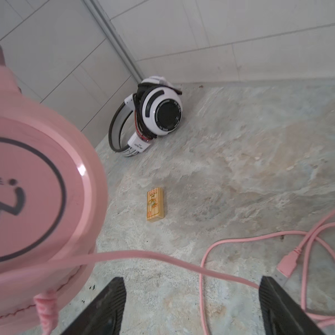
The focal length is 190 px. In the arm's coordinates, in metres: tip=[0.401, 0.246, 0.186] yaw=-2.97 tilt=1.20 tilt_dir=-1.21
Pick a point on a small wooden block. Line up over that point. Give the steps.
Small wooden block: at (155, 204)
Going straight down, the gripper lands at: (252, 319)
Gap right in the picture ≈ -0.138 m
Gap up in the picture ≈ 0.169 m
Picture right, in the arm's axes = (cos(yaw), sin(yaw)) = (cos(-2.97), sin(-2.97)) = (-0.985, -0.171)
Picture up, in the arm's axes = (-sin(yaw), cos(yaw)) = (0.171, -0.985)
Move = gap right × picture right + gap up × picture up = -0.138 × (-0.985, -0.171) + 0.169 × (0.171, -0.985) = (0.165, -0.143) m
New position = tip + move = (0.401, 0.246) + (0.165, -0.143) = (0.566, 0.103) m
Length of the move = √(0.165² + (-0.143)²) = 0.218 m
Lined up to begin with (within 0.02 m)? 0.218 ≥ 0.02, so no
